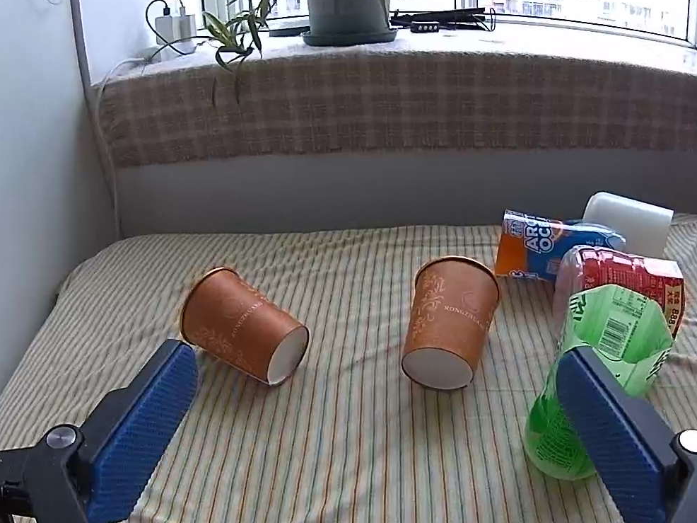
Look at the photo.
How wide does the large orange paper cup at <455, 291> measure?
approximately 2.2 inches
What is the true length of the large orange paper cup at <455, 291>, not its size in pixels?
approximately 4.0 inches
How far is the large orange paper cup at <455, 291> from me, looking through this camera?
approximately 12.1 inches
